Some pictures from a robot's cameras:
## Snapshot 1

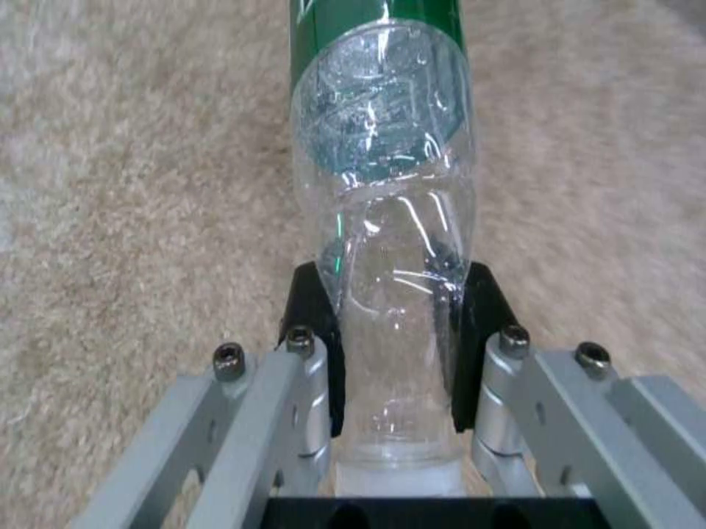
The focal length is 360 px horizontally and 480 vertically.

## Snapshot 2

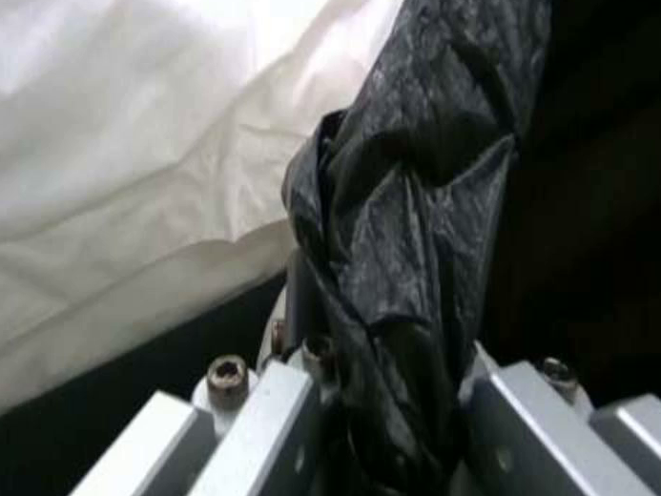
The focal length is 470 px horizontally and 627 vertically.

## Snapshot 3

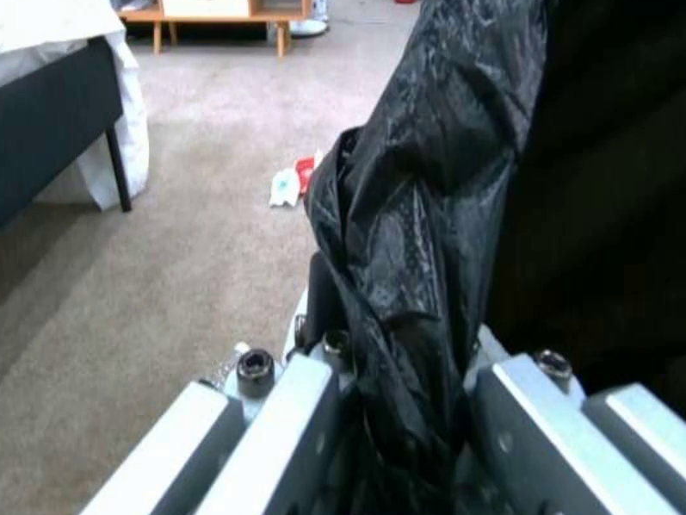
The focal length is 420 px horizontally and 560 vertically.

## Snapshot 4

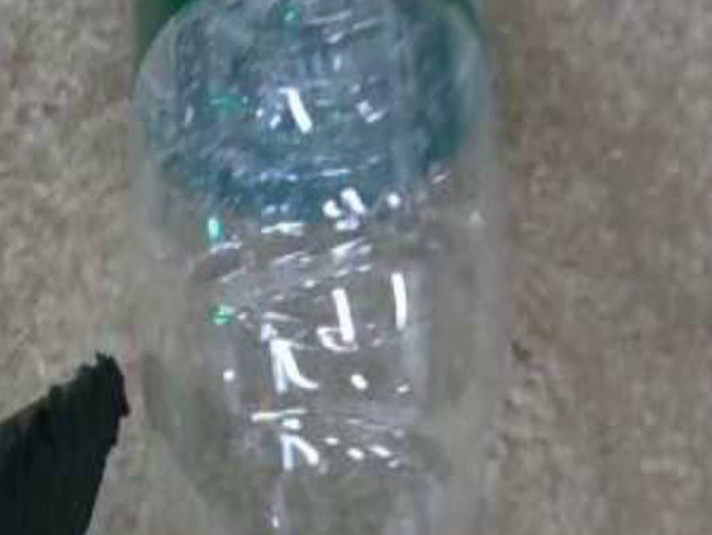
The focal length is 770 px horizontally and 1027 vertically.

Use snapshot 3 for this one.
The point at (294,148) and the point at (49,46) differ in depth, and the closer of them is the point at (49,46).
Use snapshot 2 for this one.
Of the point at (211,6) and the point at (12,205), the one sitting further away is the point at (211,6).
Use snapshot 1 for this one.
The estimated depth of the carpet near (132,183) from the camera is 17.3 centimetres.
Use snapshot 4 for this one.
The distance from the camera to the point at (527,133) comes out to 18.0 centimetres.
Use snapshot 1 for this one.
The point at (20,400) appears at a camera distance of 13.5 centimetres.
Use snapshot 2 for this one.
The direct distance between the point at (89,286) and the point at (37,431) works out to 9.1 centimetres.
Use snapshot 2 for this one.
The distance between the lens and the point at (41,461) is 30.5 centimetres.
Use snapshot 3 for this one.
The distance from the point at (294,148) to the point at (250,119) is 29.7 centimetres.
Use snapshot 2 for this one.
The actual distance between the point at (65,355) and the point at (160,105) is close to 13.5 centimetres.
